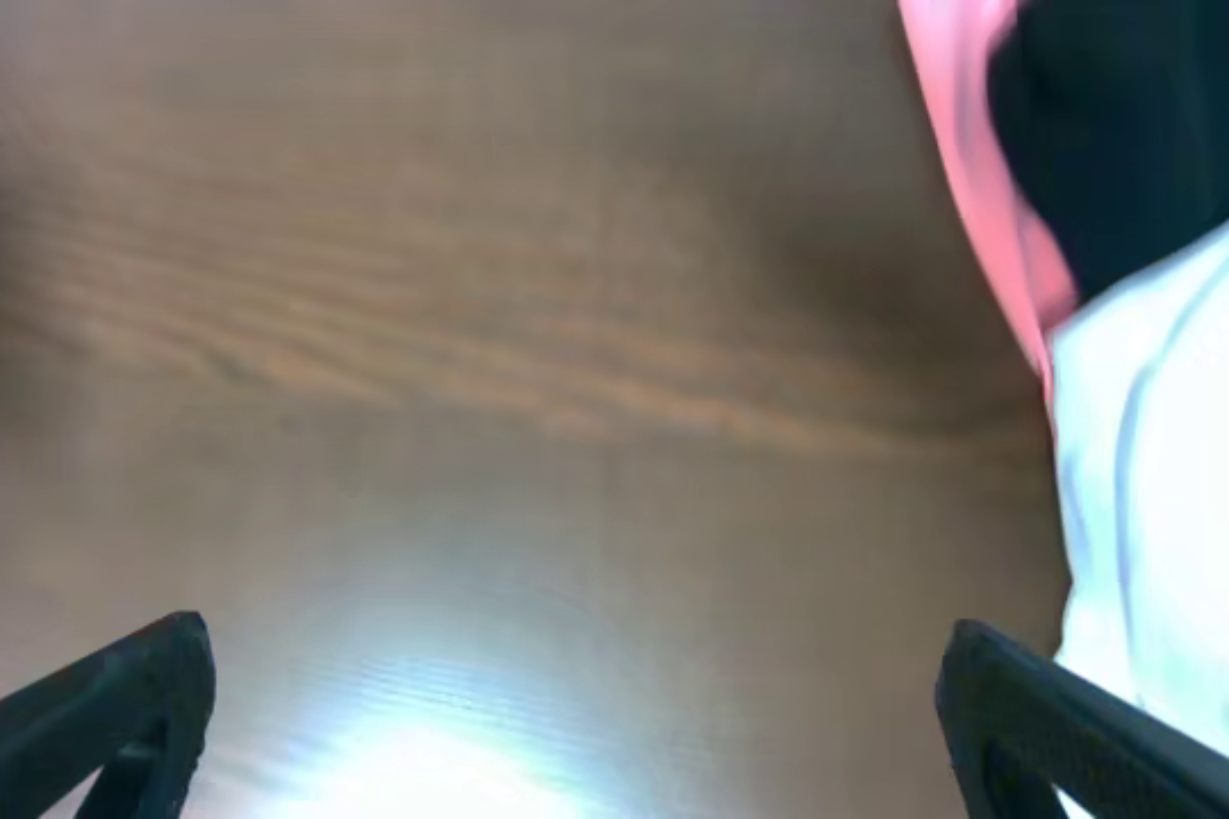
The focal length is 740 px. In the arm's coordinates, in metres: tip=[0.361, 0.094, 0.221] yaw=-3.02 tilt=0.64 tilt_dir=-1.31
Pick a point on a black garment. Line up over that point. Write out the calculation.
Black garment: at (1150, 89)
Where the gripper would land: (630, 598)
Gap right in the image ≈ 0.210 m
Gap up in the image ≈ 0.201 m
Image right, in the arm's axes = (cos(yaw), sin(yaw)) = (cos(-3.02), sin(-3.02)) = (-0.993, -0.121)
Image up, in the arm's axes = (-sin(yaw), cos(yaw)) = (0.121, -0.993)
Move = gap right * image right + gap up * image up = 0.210 * (-0.993, -0.121) + 0.201 * (0.121, -0.993) = (-0.184, -0.225) m
Target = tip + move = (0.361, 0.094) + (-0.184, -0.225) = (0.177, -0.131) m
Length of the move = sqrt((-0.184)^2 + (-0.225)^2) = 0.291 m
Lined up before moving (within 0.02 m)? 0.291 >= 0.02, so no
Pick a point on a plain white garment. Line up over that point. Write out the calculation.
Plain white garment: at (1184, 349)
Where the gripper would land: (630, 598)
Gap right in the image ≈ 0.213 m
Gap up in the image ≈ 0.096 m
Image right, in the arm's axes = (cos(yaw), sin(yaw)) = (cos(-3.02), sin(-3.02)) = (-0.993, -0.121)
Image up, in the arm's axes = (-sin(yaw), cos(yaw)) = (0.121, -0.993)
Move = gap right * image right + gap up * image up = 0.213 * (-0.993, -0.121) + 0.096 * (0.121, -0.993) = (-0.200, -0.121) m
Target = tip + move = (0.361, 0.094) + (-0.200, -0.121) = (0.161, -0.027) m
Length of the move = sqrt((-0.200)^2 + (-0.121)^2) = 0.234 m
Lined up before moving (within 0.02 m)? 0.234 >= 0.02, so no
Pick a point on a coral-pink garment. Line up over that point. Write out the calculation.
Coral-pink garment: at (1032, 269)
Where the gripper would land: (630, 598)
Gap right in the image ≈ 0.173 m
Gap up in the image ≈ 0.139 m
Image right, in the arm's axes = (cos(yaw), sin(yaw)) = (cos(-3.02), sin(-3.02)) = (-0.993, -0.121)
Image up, in the arm's axes = (-sin(yaw), cos(yaw)) = (0.121, -0.993)
Move = gap right * image right + gap up * image up = 0.173 * (-0.993, -0.121) + 0.139 * (0.121, -0.993) = (-0.155, -0.159) m
Target = tip + move = (0.361, 0.094) + (-0.155, -0.159) = (0.206, -0.065) m
Length of the move = sqrt((-0.155)^2 + (-0.159)^2) = 0.222 m
Lined up before moving (within 0.02 m)? 0.222 >= 0.02, so no
